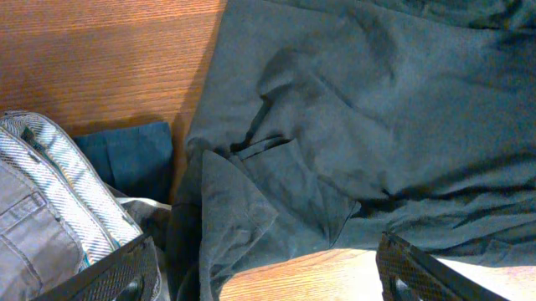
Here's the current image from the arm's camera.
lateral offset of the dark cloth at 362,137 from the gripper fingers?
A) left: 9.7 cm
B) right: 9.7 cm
B) right: 9.7 cm
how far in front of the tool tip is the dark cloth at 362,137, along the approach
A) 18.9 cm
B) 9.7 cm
A) 18.9 cm
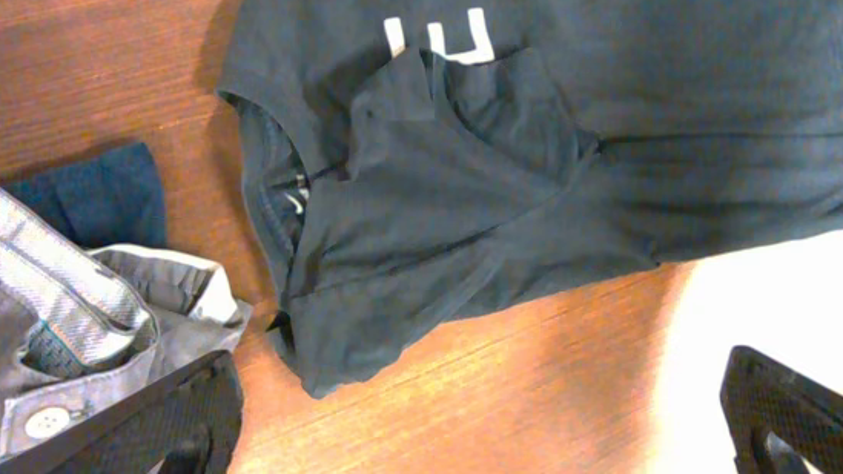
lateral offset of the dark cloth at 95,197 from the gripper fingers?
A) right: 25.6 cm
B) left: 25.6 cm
B) left: 25.6 cm
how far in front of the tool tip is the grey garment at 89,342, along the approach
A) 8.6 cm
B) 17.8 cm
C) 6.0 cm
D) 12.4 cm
D) 12.4 cm
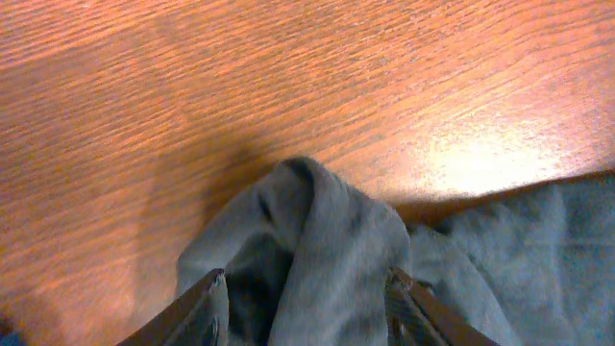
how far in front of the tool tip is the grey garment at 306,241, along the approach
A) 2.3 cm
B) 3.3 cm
B) 3.3 cm
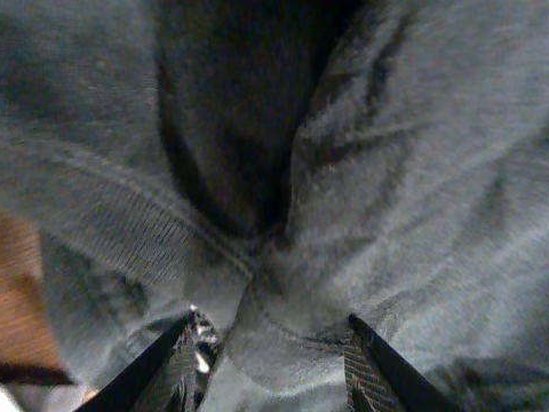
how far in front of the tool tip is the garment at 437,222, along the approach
1.9 cm.
